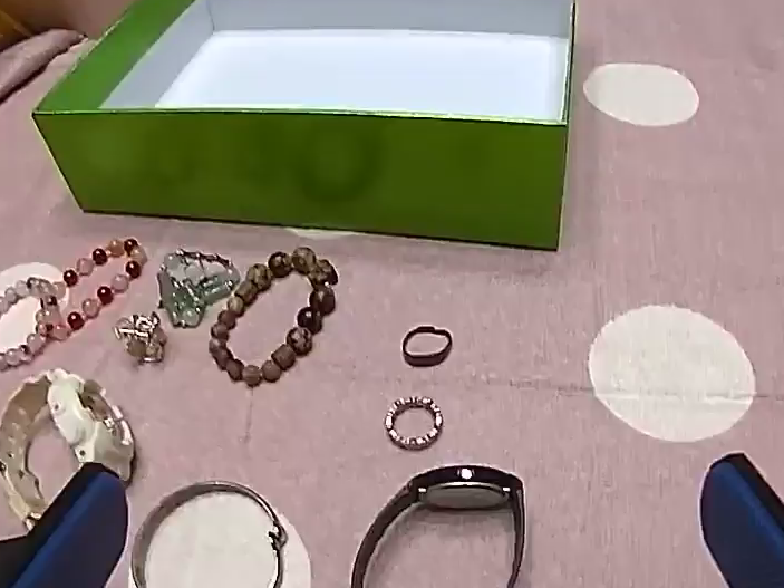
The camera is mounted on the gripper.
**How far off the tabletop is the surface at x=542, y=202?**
It's 31 millimetres up.

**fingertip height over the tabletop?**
The tips are 120 millimetres up.

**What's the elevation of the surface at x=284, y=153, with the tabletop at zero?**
Its height is 50 millimetres.

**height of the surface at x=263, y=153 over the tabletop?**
Its height is 50 millimetres.

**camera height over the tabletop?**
The camera is at 241 millimetres.

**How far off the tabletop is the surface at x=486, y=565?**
It's 0 millimetres up.

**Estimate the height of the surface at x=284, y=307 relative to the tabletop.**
It's 0 millimetres up.

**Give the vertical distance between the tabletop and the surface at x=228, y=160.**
It's 44 millimetres up.

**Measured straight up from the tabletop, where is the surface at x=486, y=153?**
It's 57 millimetres up.

